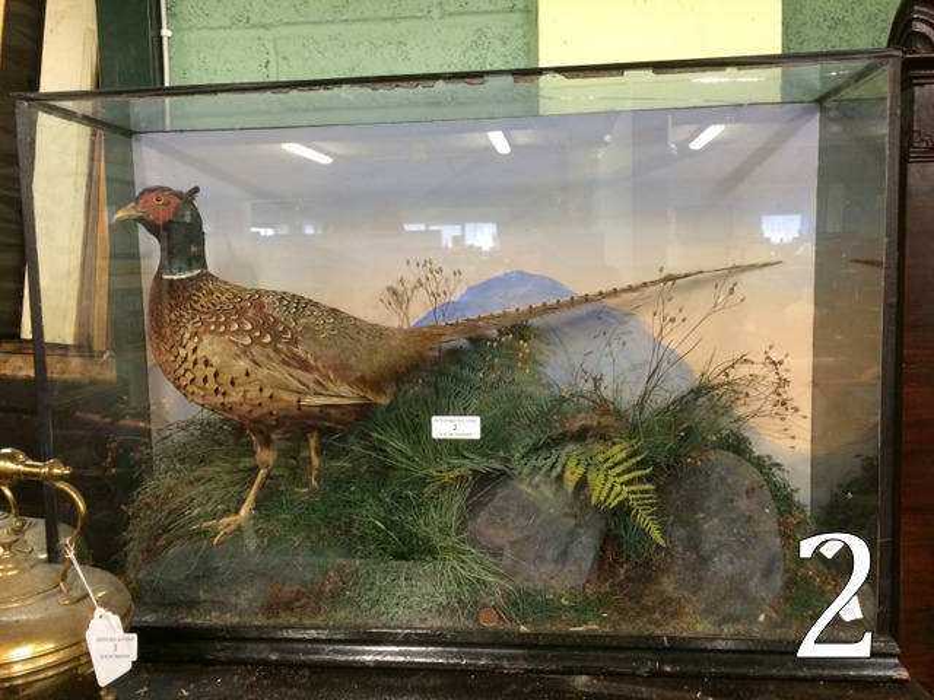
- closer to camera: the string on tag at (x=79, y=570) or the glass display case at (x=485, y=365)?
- The string on tag
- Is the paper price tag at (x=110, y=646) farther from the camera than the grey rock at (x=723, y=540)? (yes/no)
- No
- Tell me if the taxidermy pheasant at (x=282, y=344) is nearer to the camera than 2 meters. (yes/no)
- Yes
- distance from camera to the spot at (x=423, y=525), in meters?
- About 0.974 meters
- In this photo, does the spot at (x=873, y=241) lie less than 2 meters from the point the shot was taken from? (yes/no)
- Yes
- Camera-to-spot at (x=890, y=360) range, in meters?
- About 0.904 meters
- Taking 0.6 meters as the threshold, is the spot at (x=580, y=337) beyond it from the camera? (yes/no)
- Yes
